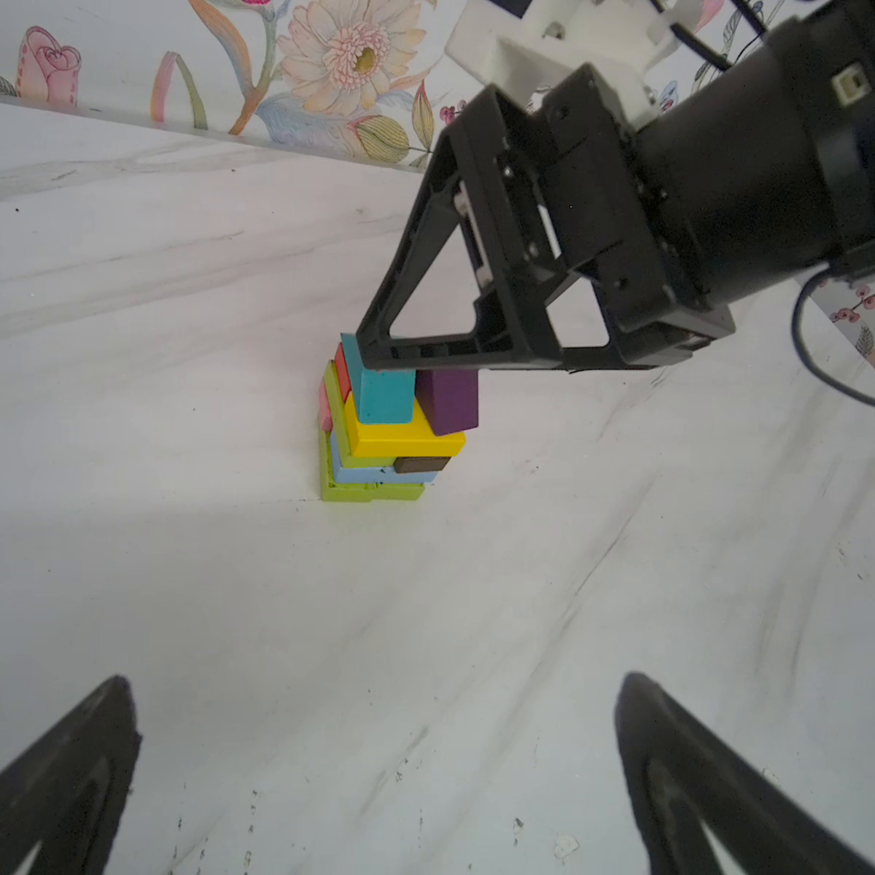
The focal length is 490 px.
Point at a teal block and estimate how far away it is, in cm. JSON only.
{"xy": [382, 390], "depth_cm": 24.8}
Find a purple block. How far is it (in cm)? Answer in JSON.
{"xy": [440, 399], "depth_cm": 25.6}
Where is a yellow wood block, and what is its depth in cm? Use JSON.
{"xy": [411, 439], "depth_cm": 25.3}
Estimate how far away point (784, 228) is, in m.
0.124
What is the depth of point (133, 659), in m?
0.220
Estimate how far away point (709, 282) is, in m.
0.140
